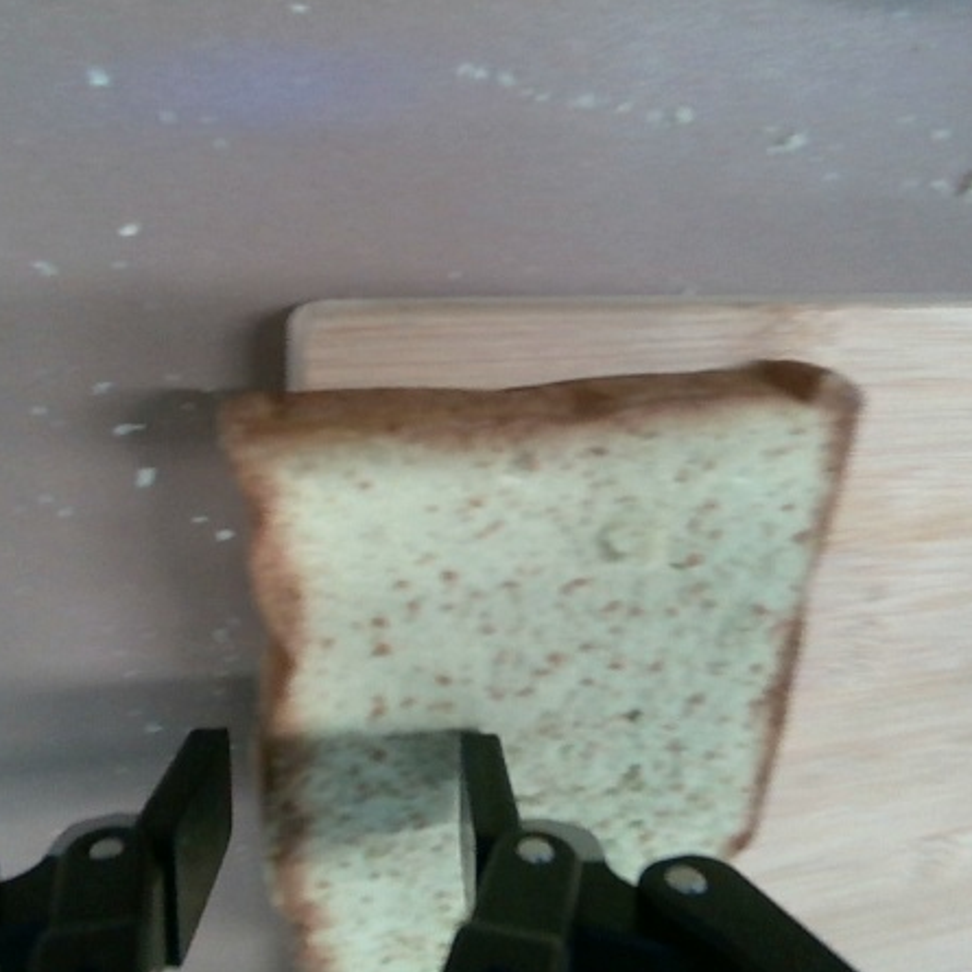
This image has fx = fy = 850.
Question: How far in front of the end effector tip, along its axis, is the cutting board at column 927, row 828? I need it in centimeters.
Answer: approx. 6.2 centimeters

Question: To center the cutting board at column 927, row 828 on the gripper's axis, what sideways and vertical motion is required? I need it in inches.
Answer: 6.2 inches to the right, 1.8 inches down

